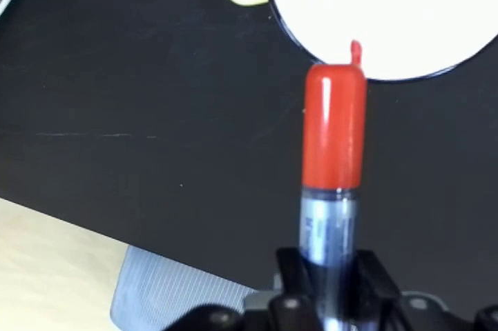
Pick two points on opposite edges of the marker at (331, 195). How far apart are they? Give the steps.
Actual size ≈ 1.6 cm
Opposite edges: (302, 193), (356, 197)
Apparent size = √((356 - 302)² + (197 - 193)²) = 54 px
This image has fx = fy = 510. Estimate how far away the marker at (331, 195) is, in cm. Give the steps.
Depth = focal length · actual size / apparent size = 510 · 1.6 / 54 = 15.1 cm
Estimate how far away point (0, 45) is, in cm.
39.6
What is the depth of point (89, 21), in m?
0.35
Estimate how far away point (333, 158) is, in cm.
15.1
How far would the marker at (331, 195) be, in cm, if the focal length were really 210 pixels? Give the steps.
Depth = focal length · actual size / apparent size = 210 · 1.6 / 54 = 6.2 cm
